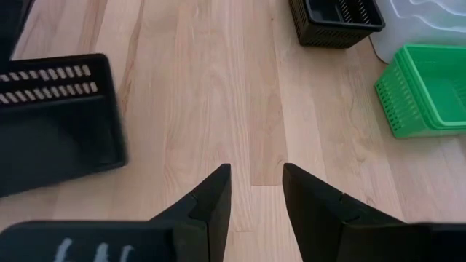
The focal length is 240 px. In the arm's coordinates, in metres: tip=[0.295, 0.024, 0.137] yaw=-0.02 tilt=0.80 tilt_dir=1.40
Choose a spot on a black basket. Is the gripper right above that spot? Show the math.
Black basket: at (62, 142)
Spot straight below the gripper: (223, 209)
Error right in the image ≈ -0.159 m
Error up in the image ≈ 0.058 m
Image right, in the arm's axes = (cos(yaw), sin(yaw)) = (cos(-0.02), sin(-0.02)) = (1.000, -0.020)
Image up, in the arm's axes = (-sin(yaw), cos(yaw)) = (0.020, 1.000)
Move = error right · image right + error up · image up = -0.159 · (1.000, -0.020) + 0.058 · (0.020, 1.000) = (-0.158, 0.061) m
New position = tip + move = (0.295, 0.024) + (-0.158, 0.061) = (0.137, 0.085) m
Length of the move = √((-0.158)² + 0.061²) = 0.169 m
Lined up (within 0.02 m)? 0.169 ≥ 0.02, so no
